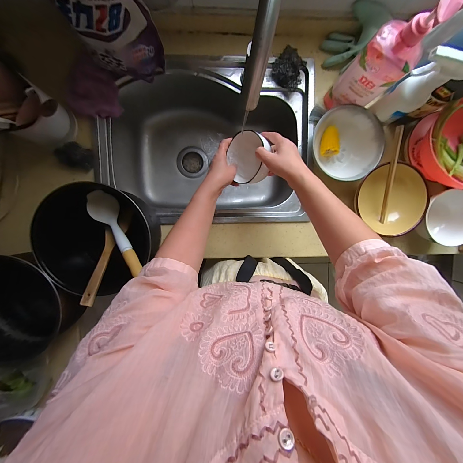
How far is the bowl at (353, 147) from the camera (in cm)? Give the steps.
Edge pixels: (348, 104), (348, 181)
Physical span: about 19.7 cm
Span in the image = 181 - 104 = 77 px
Focal length: about 200 px
Distance from the camera = focal length * physical span / span in the image = 200 * 19.7 / 77 = 51.2 cm
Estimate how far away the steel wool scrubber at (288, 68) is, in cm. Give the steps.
Edge pixels: (296, 49), (277, 85)
Physical span: about 10.5 cm
Span in the image = sqrt((296 - 277)^2 + (85 - 49)^2) = 41 px
Distance from the camera = focal length * physical span / span in the image = 200 * 10.5 / 41 = 51.2 cm
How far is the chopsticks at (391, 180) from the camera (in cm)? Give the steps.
Edge pixels: (400, 125), (382, 224)
Physical span: about 24.8 cm
Span in the image = sqrt((400 - 382)^2 + (224 - 125)^2) = 101 px
Distance from the camera = focal length * physical span / span in the image = 200 * 24.8 / 101 = 49.1 cm
